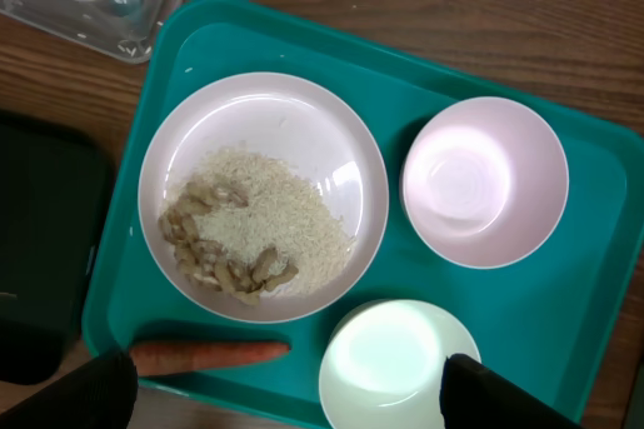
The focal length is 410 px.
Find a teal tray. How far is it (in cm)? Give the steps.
Position in the image: (537, 307)
Edges: (121, 172), (614, 317)
Span in the image = sqrt((614 - 121)^2 + (317 - 172)^2) = 514 px
Actual span ≈ 40.9 cm
Distance = focal length * actual span / span in the image = 410 * 40.9 / 514 = 32.6 cm
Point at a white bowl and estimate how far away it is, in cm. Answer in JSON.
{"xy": [484, 185], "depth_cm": 32.4}
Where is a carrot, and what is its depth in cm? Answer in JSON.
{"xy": [161, 357], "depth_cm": 30.0}
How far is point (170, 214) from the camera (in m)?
0.306
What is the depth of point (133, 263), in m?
0.318
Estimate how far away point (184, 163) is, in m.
0.309
